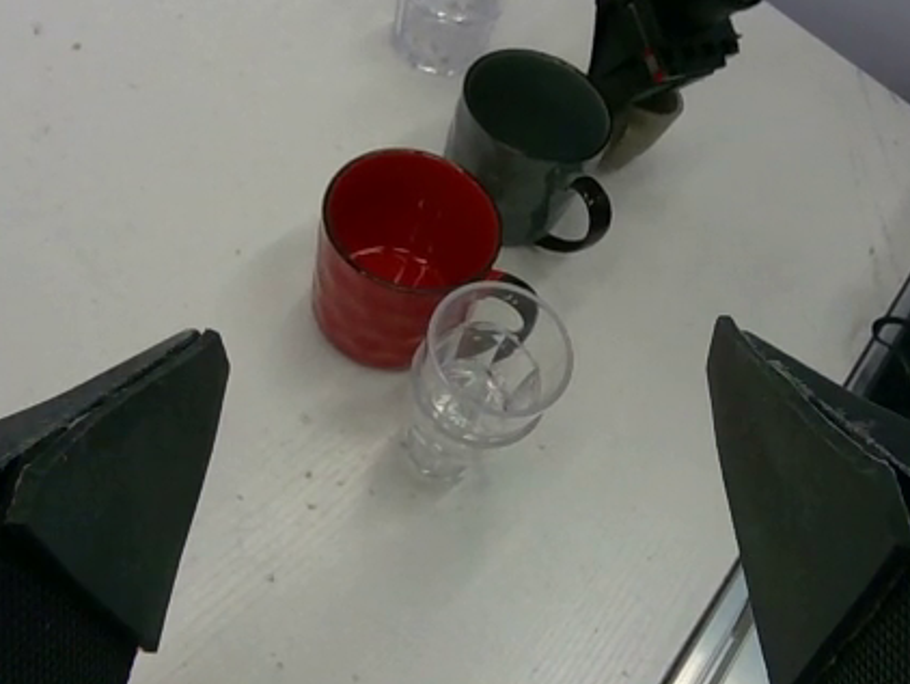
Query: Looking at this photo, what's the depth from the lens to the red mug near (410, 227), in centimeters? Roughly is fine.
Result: It's roughly 47 cm from the lens.
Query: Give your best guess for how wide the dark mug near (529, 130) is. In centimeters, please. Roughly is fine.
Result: Something like 9 cm.
